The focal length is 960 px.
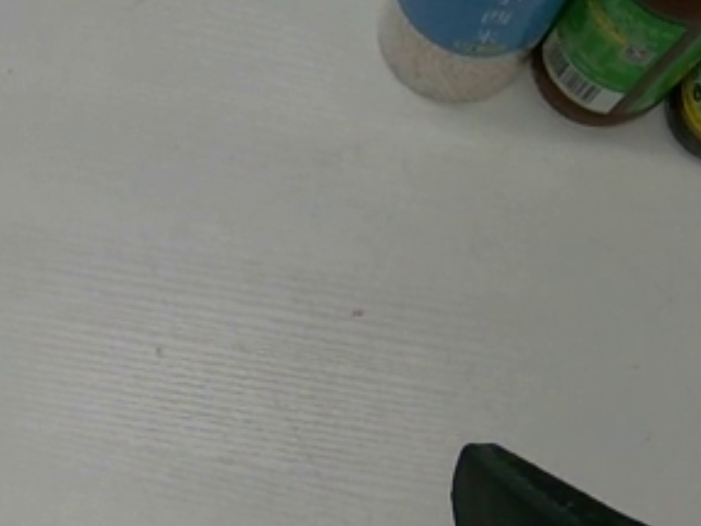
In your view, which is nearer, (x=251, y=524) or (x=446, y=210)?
(x=251, y=524)

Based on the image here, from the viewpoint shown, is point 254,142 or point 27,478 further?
point 254,142

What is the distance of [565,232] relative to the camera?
0.37 m

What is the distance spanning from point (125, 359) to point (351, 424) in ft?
0.28

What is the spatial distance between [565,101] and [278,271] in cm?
12.1

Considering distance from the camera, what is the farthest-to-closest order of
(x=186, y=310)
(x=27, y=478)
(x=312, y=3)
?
(x=312, y=3) > (x=186, y=310) > (x=27, y=478)

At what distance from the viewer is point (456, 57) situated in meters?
0.34

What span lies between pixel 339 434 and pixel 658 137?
166 millimetres

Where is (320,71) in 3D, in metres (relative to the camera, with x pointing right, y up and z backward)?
(-0.013, 0.073, -0.377)

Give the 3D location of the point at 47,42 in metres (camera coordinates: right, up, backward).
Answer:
(-0.118, 0.086, -0.368)

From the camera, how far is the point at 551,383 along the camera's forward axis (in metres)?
0.35

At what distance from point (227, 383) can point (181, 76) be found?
0.397 ft

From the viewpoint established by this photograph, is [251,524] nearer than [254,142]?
Yes

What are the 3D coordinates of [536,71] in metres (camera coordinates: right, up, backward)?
(0.068, 0.070, -0.375)

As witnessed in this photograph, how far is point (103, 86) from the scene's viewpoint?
365 mm

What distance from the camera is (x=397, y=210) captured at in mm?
365

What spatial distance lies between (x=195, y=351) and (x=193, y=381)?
11 millimetres

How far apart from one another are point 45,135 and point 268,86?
8.8 centimetres

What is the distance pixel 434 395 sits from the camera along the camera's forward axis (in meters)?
0.35

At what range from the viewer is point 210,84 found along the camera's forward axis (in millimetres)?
370

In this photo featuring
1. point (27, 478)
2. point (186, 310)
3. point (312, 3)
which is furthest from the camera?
point (312, 3)

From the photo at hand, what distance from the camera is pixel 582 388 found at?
355 millimetres

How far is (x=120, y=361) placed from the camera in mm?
337
